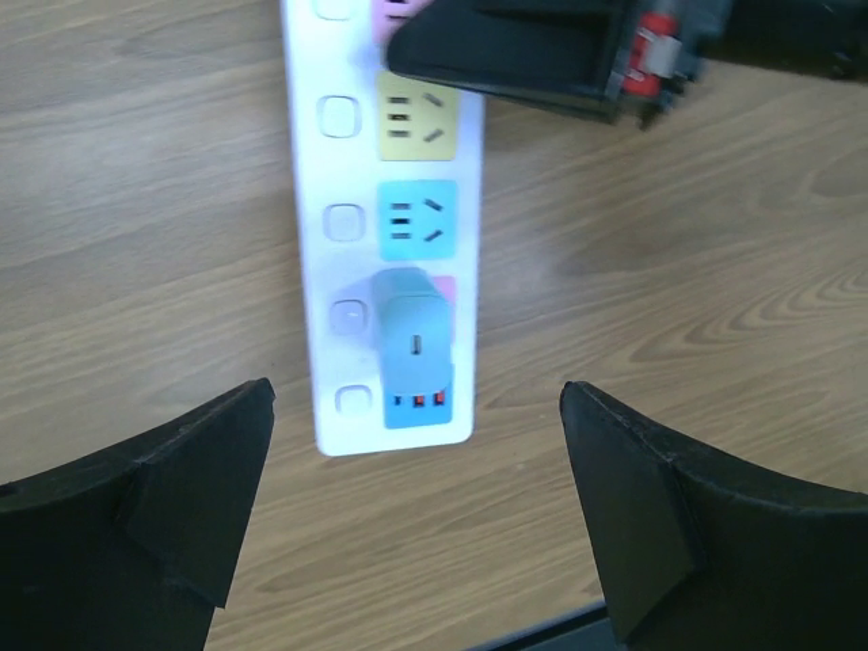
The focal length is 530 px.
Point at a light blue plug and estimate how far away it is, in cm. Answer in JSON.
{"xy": [414, 315], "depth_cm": 19.9}
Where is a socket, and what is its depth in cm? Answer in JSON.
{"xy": [417, 210], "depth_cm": 22.9}
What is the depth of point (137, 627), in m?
0.08
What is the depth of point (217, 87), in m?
0.22
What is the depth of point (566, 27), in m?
0.16
